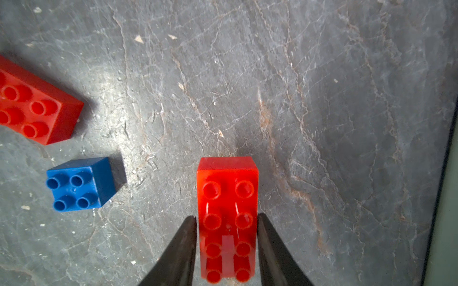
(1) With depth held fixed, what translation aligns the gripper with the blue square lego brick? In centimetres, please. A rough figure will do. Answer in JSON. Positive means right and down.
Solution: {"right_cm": -10, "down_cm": -1}
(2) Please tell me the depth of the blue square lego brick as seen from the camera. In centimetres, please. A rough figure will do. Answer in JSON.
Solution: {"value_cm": 11}
